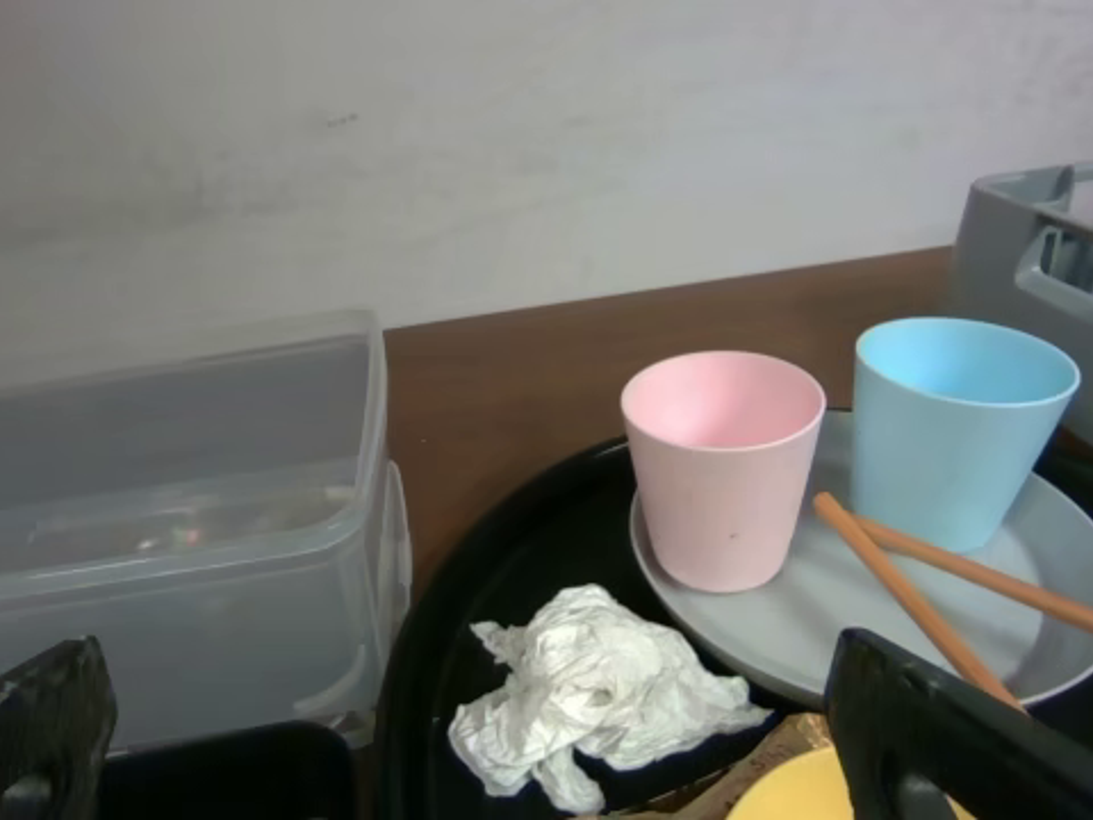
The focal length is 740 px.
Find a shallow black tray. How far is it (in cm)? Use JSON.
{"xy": [547, 545], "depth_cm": 36.1}
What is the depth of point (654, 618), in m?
0.313
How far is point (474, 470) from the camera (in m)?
0.432
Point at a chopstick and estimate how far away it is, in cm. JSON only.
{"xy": [900, 588], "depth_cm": 26.8}
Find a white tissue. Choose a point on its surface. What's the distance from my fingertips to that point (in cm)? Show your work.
Where the fingertips would meet: at (468, 673), depth ≈ 9.5 cm
White tissue: at (606, 693), depth ≈ 24.3 cm
Forward = object depth − fingertip depth = 24.3 − 9.5 = 14.8 cm
Right of the fingertips ≈ 4.4 cm
Down from the fingertips ≈ 5.9 cm
Total distance = √(forward² + right² + down²) = √(14.8² + 4.4² + 5.9²) = 16.5 cm
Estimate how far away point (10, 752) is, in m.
0.075
